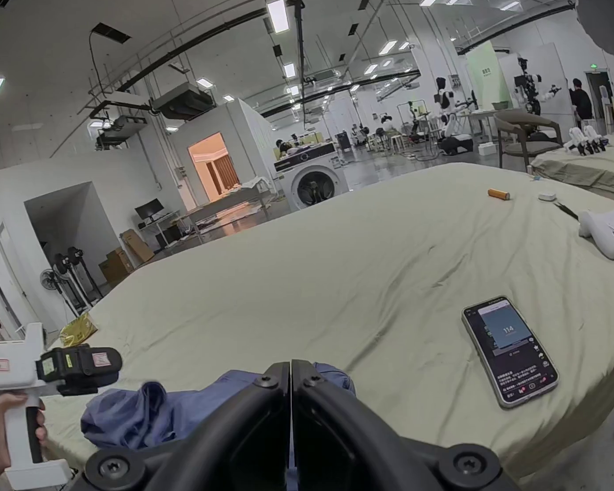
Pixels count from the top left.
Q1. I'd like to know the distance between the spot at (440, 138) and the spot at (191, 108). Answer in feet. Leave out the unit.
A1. 20

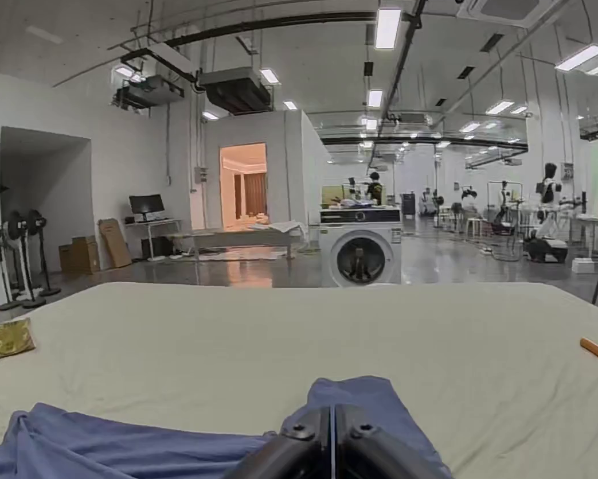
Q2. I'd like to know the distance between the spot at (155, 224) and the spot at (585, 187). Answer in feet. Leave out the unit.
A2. 30

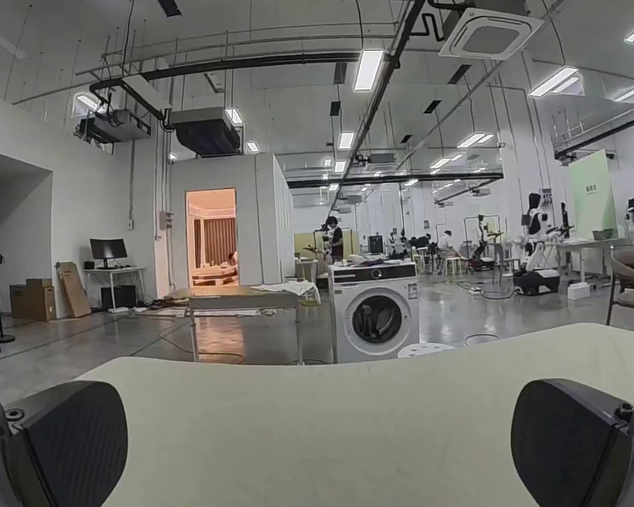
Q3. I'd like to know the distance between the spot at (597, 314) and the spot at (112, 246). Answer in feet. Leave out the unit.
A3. 24

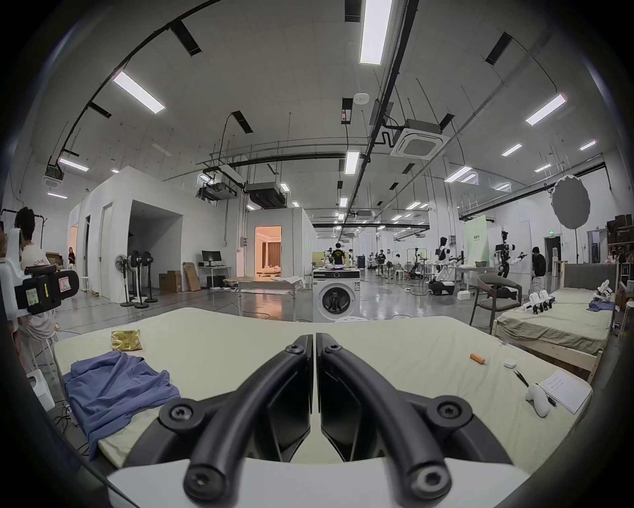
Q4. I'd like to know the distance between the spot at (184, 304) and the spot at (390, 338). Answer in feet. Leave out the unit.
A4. 14

